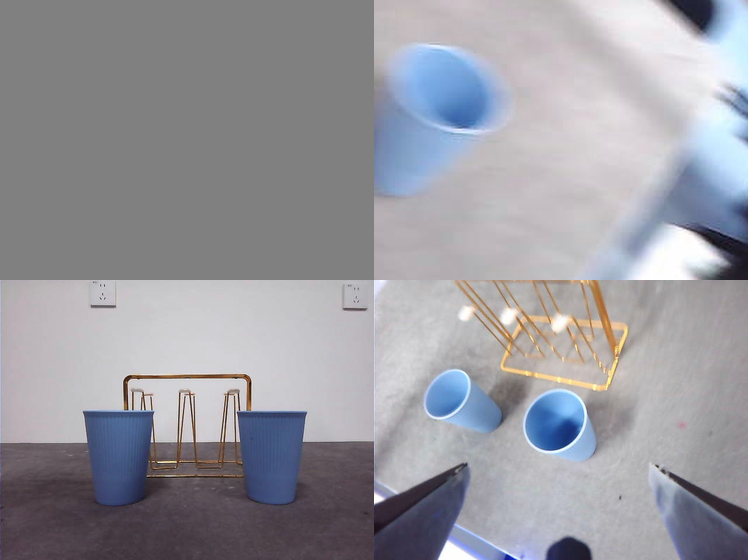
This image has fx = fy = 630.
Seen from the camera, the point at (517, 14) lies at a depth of 74.6 centimetres.
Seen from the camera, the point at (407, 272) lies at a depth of 47.5 centimetres.
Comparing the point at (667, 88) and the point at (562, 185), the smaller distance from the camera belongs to the point at (562, 185).
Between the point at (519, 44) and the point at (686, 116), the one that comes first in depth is the point at (519, 44).
